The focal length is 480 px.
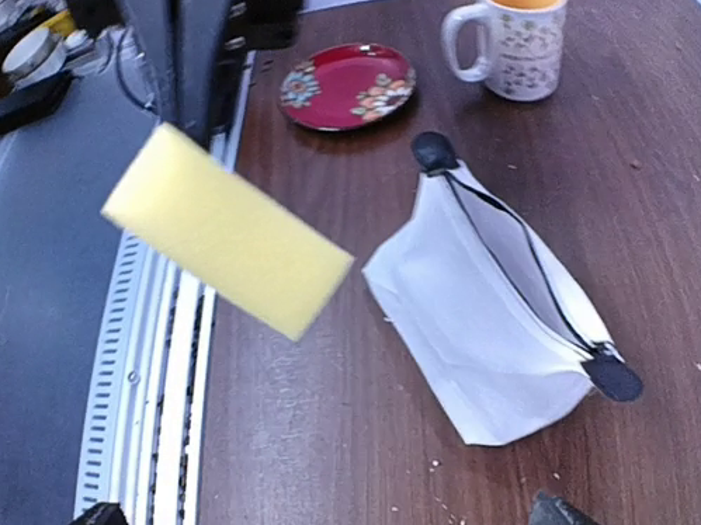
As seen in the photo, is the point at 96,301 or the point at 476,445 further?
the point at 96,301

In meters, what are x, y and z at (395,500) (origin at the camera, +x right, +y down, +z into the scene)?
(0.034, 0.170, 0.312)

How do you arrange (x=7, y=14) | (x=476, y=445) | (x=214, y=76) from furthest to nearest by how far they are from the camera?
(x=7, y=14)
(x=476, y=445)
(x=214, y=76)

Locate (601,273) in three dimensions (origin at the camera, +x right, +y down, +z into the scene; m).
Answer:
(0.214, 0.007, 0.368)

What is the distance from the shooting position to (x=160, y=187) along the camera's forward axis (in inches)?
4.73

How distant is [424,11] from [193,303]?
49.7cm

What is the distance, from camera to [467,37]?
55.4cm

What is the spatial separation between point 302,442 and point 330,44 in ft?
1.636

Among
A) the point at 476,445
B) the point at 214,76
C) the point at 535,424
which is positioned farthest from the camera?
the point at 476,445

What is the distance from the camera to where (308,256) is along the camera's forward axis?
0.432ft

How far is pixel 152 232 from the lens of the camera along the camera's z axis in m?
0.121

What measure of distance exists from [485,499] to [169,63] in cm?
32.2

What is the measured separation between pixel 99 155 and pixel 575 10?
27.25 inches

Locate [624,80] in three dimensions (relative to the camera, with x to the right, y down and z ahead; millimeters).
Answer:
(326, -216, 476)

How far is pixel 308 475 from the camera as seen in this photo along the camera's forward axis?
0.332 metres

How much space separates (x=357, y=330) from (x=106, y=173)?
400 mm

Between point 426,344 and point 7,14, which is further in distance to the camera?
point 7,14

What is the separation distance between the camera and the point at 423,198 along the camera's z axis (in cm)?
33.3

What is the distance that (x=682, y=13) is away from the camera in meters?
0.532

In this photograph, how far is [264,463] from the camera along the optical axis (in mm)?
342

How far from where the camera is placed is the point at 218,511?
0.327 meters

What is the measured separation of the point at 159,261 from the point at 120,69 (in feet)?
1.451

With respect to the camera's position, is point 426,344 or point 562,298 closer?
point 562,298
